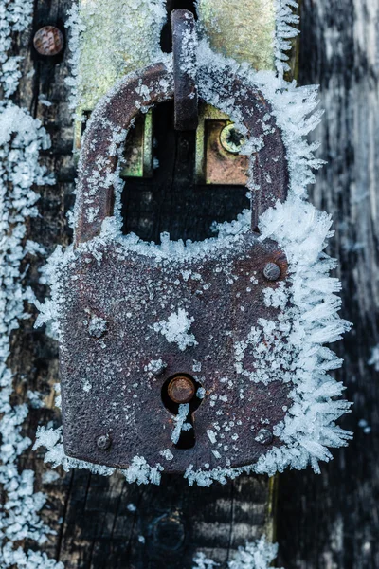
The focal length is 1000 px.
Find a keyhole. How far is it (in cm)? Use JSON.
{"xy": [179, 398], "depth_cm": 25.7}
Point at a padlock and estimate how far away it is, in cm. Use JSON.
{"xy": [168, 311], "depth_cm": 25.5}
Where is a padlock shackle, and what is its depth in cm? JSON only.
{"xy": [146, 98], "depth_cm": 25.2}
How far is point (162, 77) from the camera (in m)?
0.25
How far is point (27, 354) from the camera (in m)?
0.29
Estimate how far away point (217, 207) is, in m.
0.28
